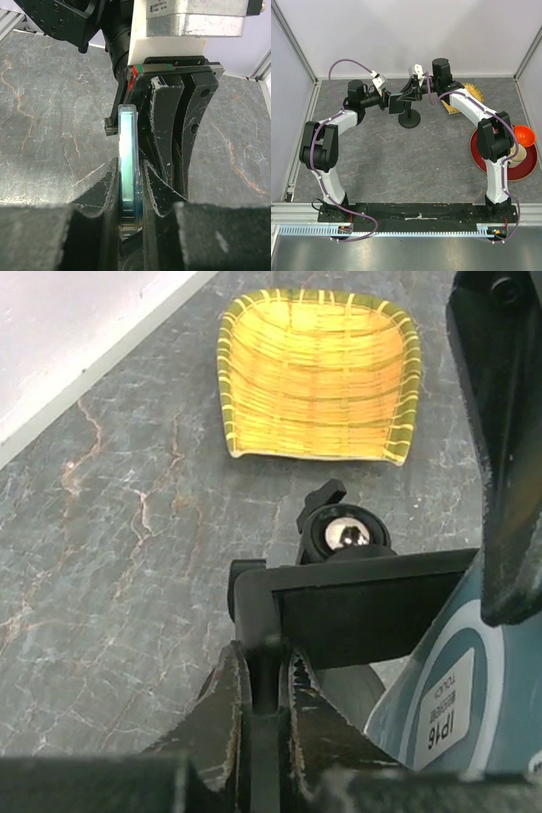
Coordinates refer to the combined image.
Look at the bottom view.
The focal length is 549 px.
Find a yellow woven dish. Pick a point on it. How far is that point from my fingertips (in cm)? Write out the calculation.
Where the fingertips would meet: at (271, 660), depth ≈ 14.9 cm
Yellow woven dish: at (318, 374), depth ≈ 47.4 cm
Forward = object depth − fingertip depth = 47.4 − 14.9 = 32.5 cm
Right of the fingertips ≈ 3.7 cm
Down from the fingertips ≈ -20.7 cm
Total distance = √(forward² + right² + down²) = √(32.5² + 3.7² + (-20.7)²) = 38.7 cm
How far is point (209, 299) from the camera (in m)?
0.544
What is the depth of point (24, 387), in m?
0.447
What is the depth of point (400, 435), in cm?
39.9
